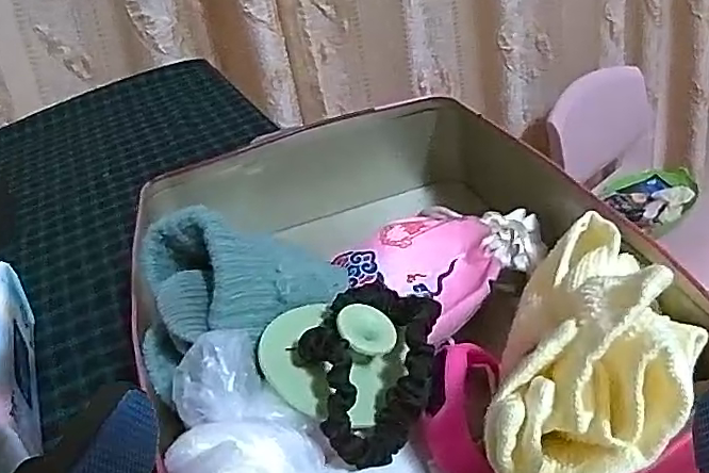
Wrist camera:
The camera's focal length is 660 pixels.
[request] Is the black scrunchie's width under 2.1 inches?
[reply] Yes
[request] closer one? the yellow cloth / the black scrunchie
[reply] The yellow cloth
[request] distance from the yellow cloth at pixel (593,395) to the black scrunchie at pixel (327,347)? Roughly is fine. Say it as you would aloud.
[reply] Three inches
